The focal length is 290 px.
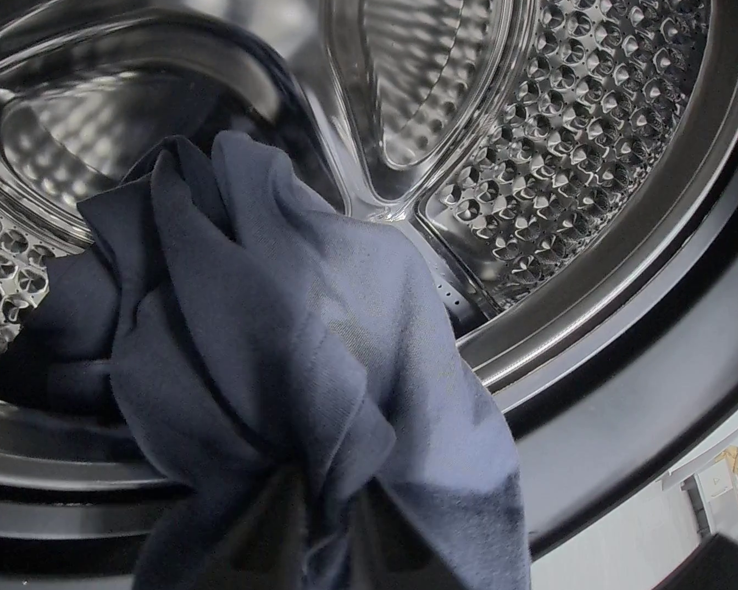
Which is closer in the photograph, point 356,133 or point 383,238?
point 383,238

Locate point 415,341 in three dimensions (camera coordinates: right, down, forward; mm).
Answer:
(14, 14, 86)

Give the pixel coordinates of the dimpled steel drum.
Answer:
(562, 61)

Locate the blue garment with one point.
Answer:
(277, 335)

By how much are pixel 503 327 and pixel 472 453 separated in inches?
3.06

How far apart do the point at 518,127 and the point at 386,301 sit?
0.920 ft

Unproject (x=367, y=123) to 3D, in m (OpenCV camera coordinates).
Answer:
(0.003, -0.154, 0.237)

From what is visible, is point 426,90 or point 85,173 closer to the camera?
point 85,173

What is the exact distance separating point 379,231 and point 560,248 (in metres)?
0.235

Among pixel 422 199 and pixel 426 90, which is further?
pixel 422 199

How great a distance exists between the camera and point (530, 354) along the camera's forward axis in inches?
4.89

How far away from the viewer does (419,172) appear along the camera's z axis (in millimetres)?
314

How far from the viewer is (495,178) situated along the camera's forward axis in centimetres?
28.0

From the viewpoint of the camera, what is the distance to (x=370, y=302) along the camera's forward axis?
0.090m

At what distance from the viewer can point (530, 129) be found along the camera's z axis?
24.9cm

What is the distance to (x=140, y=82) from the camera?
13.5 cm

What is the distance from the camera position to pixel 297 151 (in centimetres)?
23.0

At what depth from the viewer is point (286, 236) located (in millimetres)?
86

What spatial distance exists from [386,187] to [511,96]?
165 millimetres
